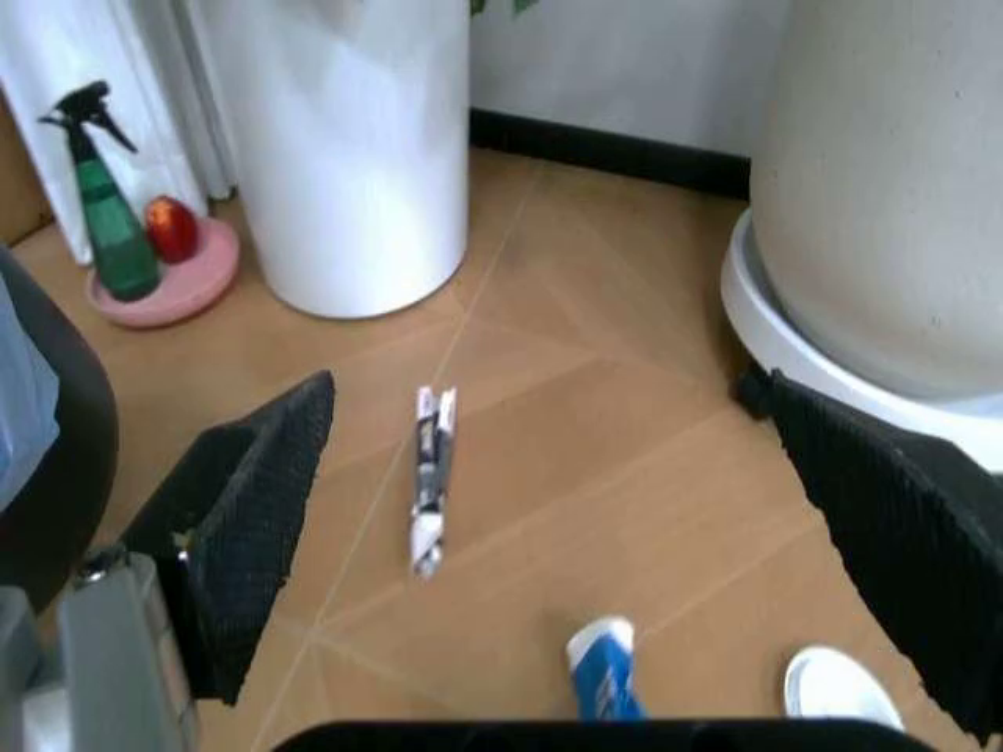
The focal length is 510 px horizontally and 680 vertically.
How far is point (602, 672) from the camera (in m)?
0.402
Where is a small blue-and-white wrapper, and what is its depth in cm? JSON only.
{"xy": [604, 666], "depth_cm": 40.2}
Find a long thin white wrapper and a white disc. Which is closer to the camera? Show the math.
Long thin white wrapper: at (431, 475), depth ≈ 52.7 cm
White disc: at (843, 686), depth ≈ 42.9 cm
Comparison: 42.9 < 52.7
Answer: white disc
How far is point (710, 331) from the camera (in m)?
0.721
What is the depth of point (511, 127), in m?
1.041
